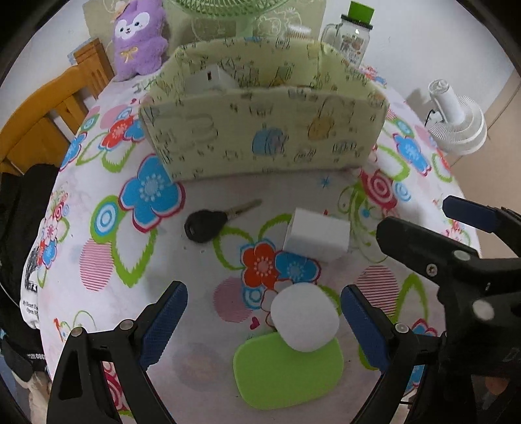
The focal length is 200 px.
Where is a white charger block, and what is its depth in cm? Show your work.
Position in the image: (316, 235)
Opposite edges: (287, 228), (349, 245)
Size in pixels = sqrt((349 - 287)**2 + (245 - 228)**2) = 64 px
Real size ~ 4.8 cm
Distance = focal length * real size / size in pixels = 200 * 4.8 / 64 = 15.0 cm
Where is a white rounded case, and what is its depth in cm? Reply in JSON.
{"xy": [304, 317], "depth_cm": 13.3}
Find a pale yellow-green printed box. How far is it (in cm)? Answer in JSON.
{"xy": [260, 143], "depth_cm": 15.2}
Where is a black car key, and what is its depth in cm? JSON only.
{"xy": [205, 224], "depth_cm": 17.3}
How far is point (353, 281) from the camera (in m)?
0.167
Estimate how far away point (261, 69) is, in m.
0.201
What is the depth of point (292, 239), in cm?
14.4
